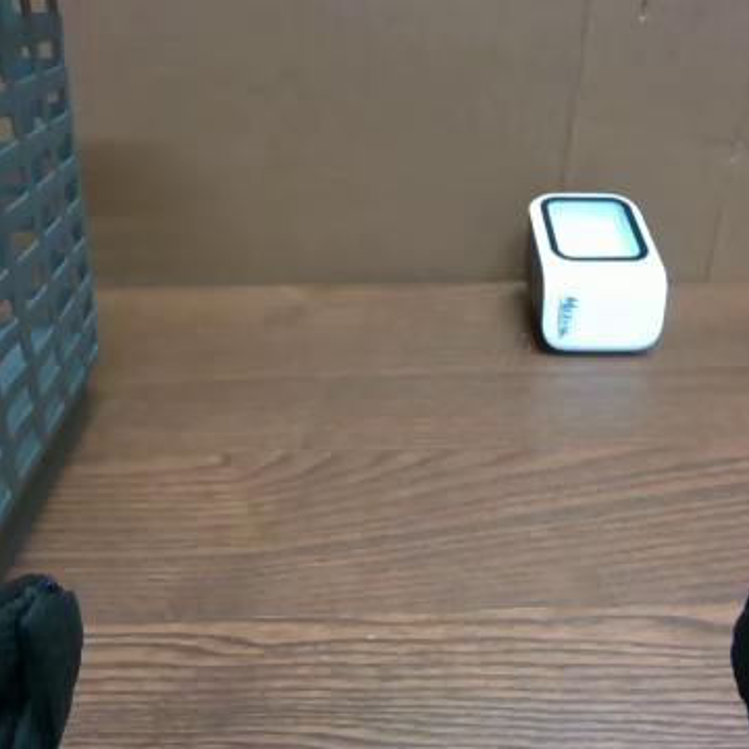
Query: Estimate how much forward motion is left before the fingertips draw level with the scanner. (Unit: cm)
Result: ~39.6 cm
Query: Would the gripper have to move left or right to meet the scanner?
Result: right
